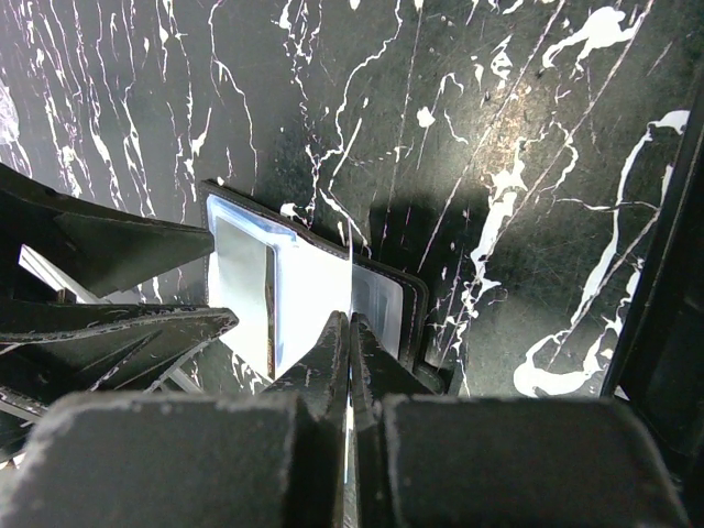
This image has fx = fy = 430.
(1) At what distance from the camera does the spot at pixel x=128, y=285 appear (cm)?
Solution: About 24.4 centimetres.
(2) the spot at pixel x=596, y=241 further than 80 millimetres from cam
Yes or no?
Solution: Yes.
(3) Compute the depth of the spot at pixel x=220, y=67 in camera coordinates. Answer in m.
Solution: About 0.209 metres.
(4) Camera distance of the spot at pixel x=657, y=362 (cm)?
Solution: About 12.6 centimetres.
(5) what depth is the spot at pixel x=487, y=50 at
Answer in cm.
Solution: About 12.7 centimetres.
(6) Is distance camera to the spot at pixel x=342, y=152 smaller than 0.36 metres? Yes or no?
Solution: Yes.
